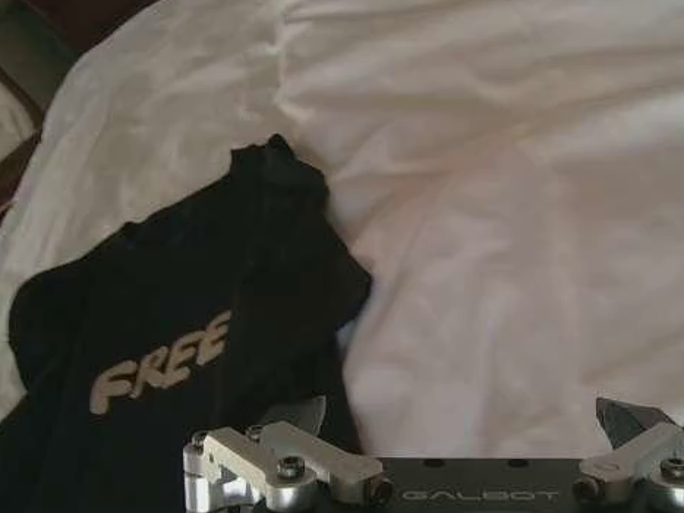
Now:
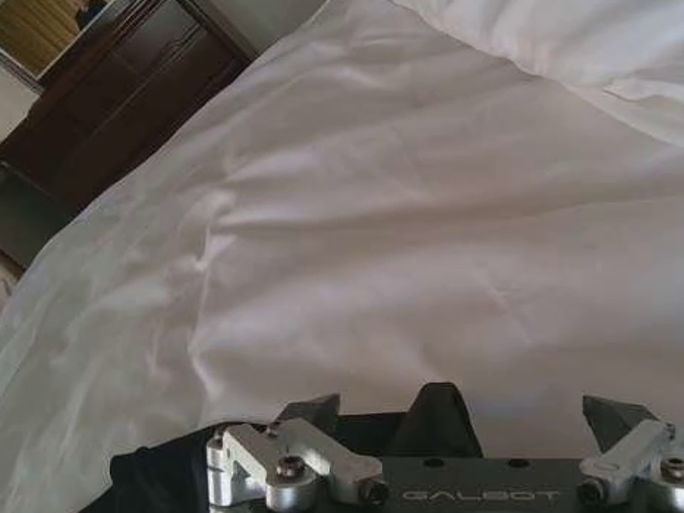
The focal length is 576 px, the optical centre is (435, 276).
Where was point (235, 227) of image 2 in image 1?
[309, 16]
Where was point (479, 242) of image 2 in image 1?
[520, 2]
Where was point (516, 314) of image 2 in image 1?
[542, 38]
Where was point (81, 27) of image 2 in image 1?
out of view
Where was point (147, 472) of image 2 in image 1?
[260, 162]
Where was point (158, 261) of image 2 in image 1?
[228, 52]
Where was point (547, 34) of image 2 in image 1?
out of view
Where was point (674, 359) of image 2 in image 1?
[634, 43]
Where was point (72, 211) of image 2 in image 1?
[78, 47]
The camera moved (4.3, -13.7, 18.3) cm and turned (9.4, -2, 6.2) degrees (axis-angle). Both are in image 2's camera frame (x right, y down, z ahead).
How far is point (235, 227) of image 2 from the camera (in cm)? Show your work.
Same point in image 1: (309, 16)
Lens distortion: small
With the camera's turn undone = (309, 16) rotated by (-9.4, 2, -6.2) degrees = (316, 137)
Shift in y = 137 − 227 = -90 px
Pixels from centre = 137 − 276 = -139 px
Depth = (focal length × move down − pixels from centre × move ahead) ÷ shift = (576 × (-13.7) − (-139) × 18.3) ÷ (-90) = (-7891.2 − (-2543.7)) ÷ (-90) = -5347.5 ÷ (-90) = 59.4 cm
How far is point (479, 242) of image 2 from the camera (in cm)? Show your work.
Same point in image 1: (520, 2)
Lens distortion: small
With the camera's turn undone = (520, 2) rotated by (-9.4, 2, -6.2) degrees = (511, 101)
Shift in y = 101 − 242 = -141 px
Pixels from centre = 101 − 276 = -175 px
Depth = (focal length × move down − pixels from centre × move ahead) ÷ shift = (576 × (-13.7) − (-175) × 18.3) ÷ (-141) = (-7891.2 − (-3202.5)) ÷ (-141) = -4688.7 ÷ (-141) = 33.3 cm
